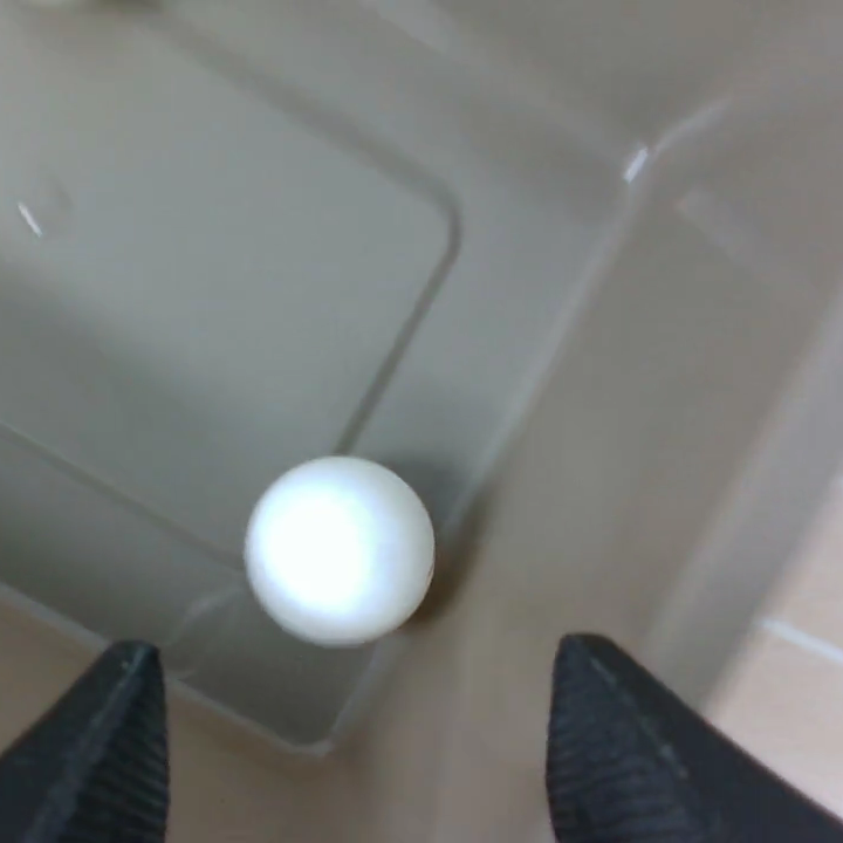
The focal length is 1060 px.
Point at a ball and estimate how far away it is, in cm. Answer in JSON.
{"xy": [341, 542], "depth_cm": 21.2}
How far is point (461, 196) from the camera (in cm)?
25.1
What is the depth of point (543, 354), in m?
0.251
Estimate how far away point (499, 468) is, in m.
0.248
